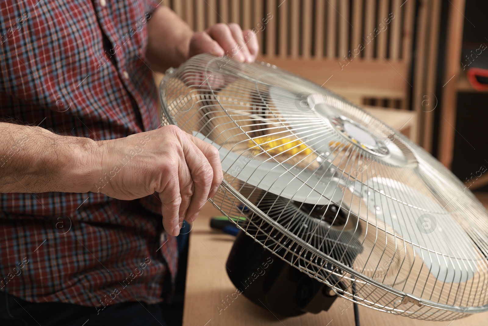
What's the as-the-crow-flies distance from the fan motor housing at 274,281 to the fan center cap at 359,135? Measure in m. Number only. 0.190
